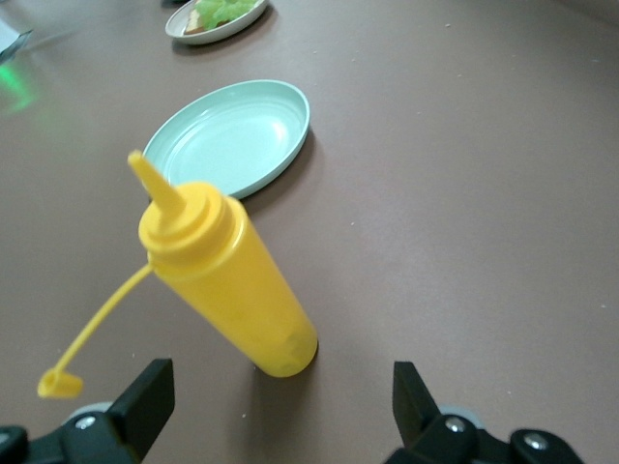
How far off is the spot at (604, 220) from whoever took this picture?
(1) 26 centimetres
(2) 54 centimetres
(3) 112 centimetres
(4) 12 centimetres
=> 1
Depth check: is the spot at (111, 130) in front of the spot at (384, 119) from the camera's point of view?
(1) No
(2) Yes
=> 1
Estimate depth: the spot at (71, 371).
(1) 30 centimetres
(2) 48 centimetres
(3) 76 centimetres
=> 1
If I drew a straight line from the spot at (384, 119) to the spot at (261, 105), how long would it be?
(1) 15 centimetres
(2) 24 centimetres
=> 1
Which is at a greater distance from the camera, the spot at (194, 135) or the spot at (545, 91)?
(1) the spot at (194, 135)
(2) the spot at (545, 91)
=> 1
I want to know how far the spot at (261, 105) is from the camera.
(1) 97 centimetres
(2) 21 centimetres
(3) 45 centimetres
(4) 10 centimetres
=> 3
